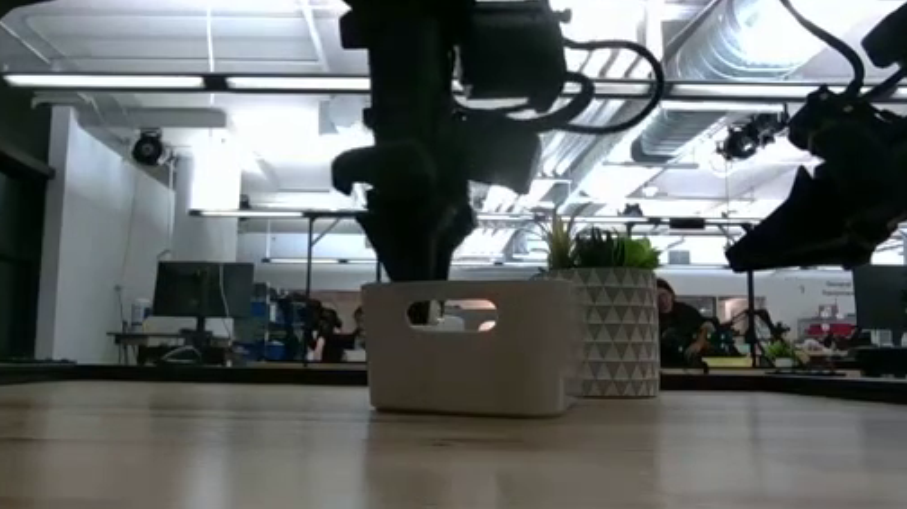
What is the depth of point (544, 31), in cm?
39.1
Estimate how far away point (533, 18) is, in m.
0.394
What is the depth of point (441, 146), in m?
0.372
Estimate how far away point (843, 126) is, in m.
0.361
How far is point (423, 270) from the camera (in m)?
0.369
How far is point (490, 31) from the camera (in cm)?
38.8
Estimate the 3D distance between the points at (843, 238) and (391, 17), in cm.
33.9
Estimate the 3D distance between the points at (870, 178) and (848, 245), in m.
0.181
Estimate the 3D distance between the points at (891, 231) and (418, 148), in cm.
36.5
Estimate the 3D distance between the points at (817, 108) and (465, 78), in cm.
25.1
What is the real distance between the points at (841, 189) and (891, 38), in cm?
11.9
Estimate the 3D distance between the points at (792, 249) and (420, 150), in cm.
29.4
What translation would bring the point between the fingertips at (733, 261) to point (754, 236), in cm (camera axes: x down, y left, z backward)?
-1.7, -0.1, 2.8
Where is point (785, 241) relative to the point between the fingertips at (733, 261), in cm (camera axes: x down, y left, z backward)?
-1.1, -1.4, 4.4
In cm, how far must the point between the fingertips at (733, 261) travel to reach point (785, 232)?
4.8
